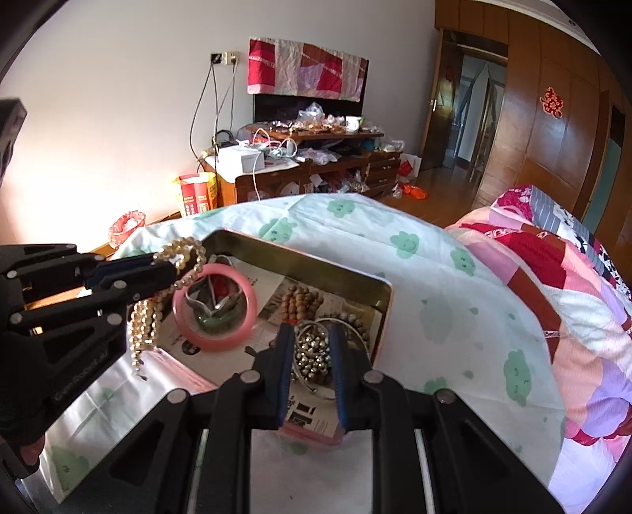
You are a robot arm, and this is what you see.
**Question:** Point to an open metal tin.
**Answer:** (304,264)

